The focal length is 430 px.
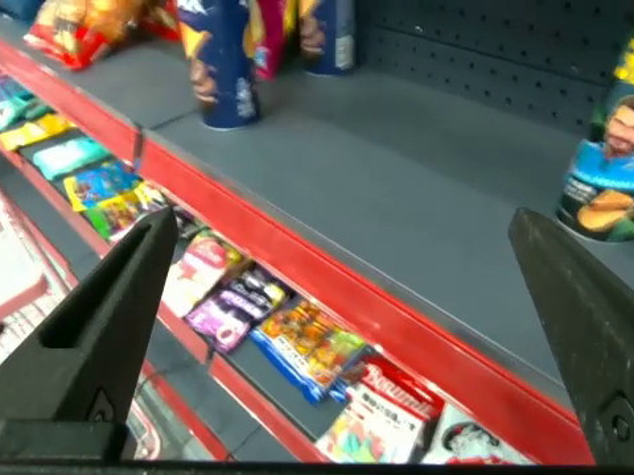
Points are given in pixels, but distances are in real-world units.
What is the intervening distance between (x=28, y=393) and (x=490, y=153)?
1.394ft

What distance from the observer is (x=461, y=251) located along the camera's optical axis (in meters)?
0.320

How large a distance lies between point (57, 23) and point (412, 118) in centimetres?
49.3

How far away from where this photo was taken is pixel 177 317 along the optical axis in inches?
31.24

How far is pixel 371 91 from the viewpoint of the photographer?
52.0 cm

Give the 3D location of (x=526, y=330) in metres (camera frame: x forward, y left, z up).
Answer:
(0.270, -0.128, -0.057)

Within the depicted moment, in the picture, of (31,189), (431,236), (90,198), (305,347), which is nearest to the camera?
(431,236)

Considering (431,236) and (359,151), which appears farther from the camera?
(359,151)

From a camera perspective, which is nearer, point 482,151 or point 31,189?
point 482,151

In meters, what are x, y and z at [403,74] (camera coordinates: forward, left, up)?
(0.547, -0.109, 0.203)

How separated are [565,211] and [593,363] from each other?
11.05 inches

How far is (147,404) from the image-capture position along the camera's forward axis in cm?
113.5

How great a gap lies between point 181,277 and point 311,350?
0.307 m

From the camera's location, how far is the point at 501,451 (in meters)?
0.570

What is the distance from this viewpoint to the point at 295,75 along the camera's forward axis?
0.550 meters

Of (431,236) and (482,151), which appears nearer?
(431,236)

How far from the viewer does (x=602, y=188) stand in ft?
0.996

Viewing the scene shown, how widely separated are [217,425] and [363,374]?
555mm

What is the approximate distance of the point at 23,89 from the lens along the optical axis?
53.59 inches

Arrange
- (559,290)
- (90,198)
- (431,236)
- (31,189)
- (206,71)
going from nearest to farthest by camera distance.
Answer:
(559,290) < (431,236) < (206,71) < (90,198) < (31,189)

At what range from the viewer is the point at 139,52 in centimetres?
63.2

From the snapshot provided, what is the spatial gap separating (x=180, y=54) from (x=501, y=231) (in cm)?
51.6

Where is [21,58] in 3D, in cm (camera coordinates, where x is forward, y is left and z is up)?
(63.6, 43.4, 26.4)
